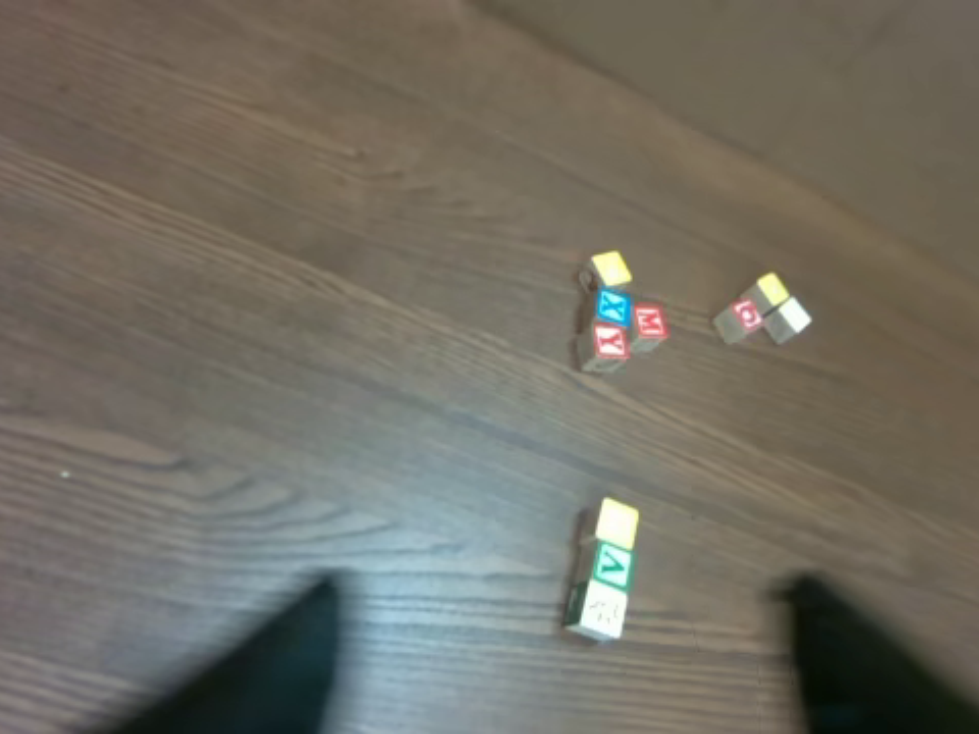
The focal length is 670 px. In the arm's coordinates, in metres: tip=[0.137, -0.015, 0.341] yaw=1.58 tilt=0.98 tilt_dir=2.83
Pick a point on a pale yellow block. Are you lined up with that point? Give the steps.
Pale yellow block: at (616, 518)
Where the gripper would land if lowered straight down: (295, 665)
Error right in the image ≈ 0.197 m
Error up in the image ≈ 0.101 m
Image right, in the arm's axes = (cos(yaw), sin(yaw)) = (cos(1.58), sin(1.58)) = (-0.009, 1.000)
Image up, in the arm's axes = (-sin(yaw), cos(yaw)) = (-1.000, -0.009)
Move = error right × image right + error up × image up = 0.197 × (-0.009, 1.000) + 0.101 × (-1.000, -0.009) = (-0.103, 0.196) m
Target = tip + move = (0.137, -0.015) + (-0.103, 0.196) = (0.034, 0.181) m
Length of the move = √((-0.103)² + 0.196²) = 0.221 m
Lined up (within 0.02 m)? 0.221 ≥ 0.02, so no
